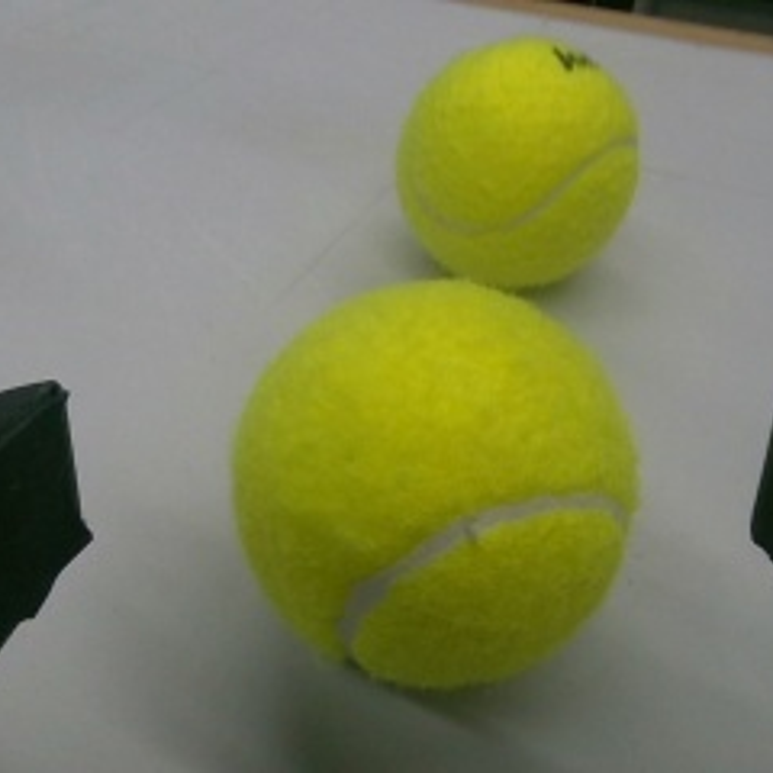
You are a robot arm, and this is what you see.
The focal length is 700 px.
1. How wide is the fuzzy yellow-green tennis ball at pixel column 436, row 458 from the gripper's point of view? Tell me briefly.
Approximately 0.059 m.
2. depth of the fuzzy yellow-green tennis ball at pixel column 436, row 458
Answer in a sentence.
That's 0.089 m.
